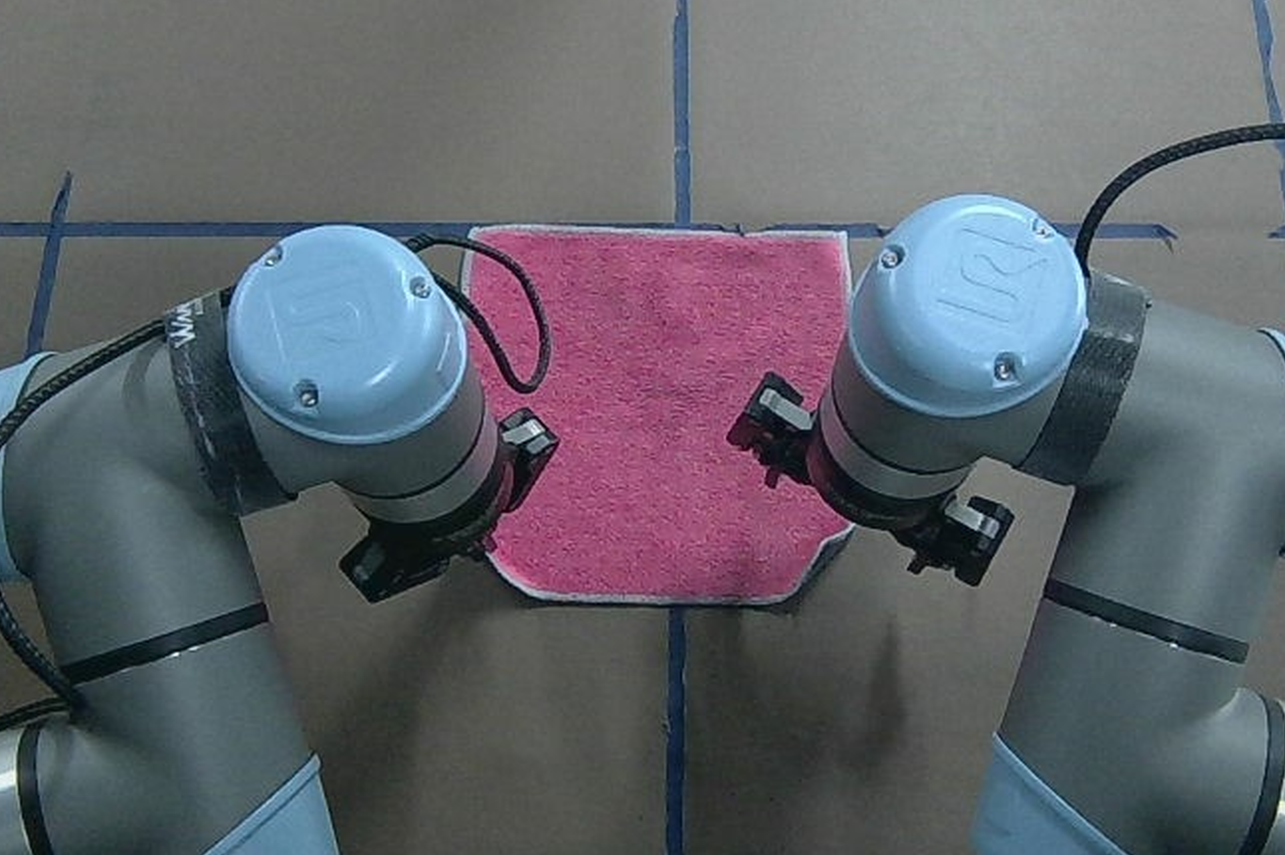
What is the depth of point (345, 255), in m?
0.489
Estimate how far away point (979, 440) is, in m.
0.510
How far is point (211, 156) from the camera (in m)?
0.912
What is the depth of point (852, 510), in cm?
64.5
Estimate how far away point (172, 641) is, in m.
0.489
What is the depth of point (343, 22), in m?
0.946
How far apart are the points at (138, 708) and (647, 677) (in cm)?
35.2
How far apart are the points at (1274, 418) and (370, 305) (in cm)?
31.6
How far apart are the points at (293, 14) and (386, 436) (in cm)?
55.3
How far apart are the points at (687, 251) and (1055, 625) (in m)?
0.445
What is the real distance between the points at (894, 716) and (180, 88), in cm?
61.8
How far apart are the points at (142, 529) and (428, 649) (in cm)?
32.8
